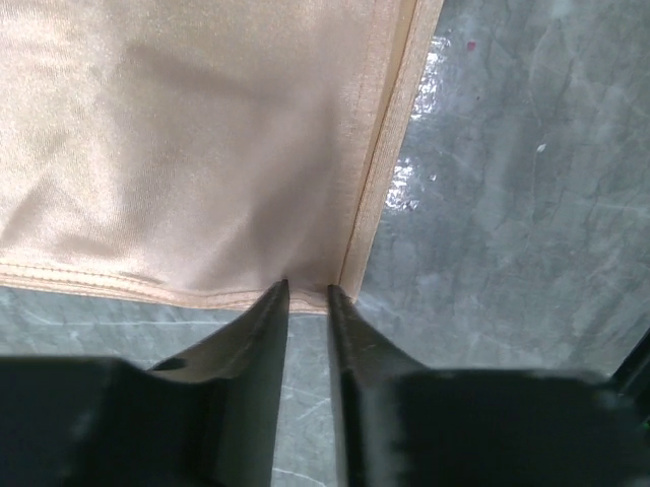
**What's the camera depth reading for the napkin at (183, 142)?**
About 0.13 m.

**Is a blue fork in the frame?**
Nope

